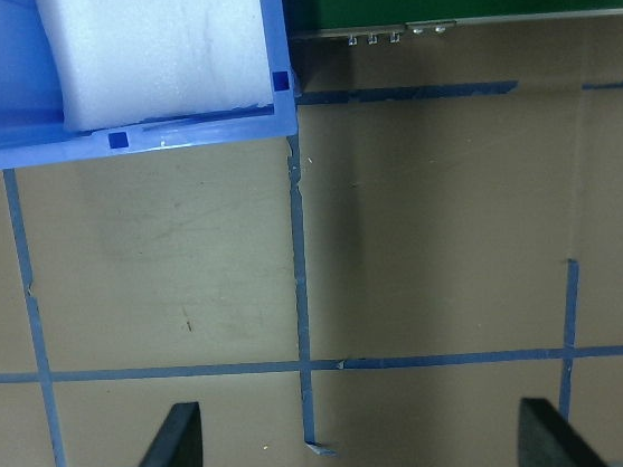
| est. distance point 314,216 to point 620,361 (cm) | 31.1 |
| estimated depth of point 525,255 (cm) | 45.0 |
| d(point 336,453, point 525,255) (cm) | 25.5 |
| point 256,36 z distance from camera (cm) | 37.8 |
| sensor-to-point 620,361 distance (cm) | 47.3 |
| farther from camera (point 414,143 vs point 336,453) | point 336,453 |
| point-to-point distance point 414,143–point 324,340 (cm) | 19.1 |
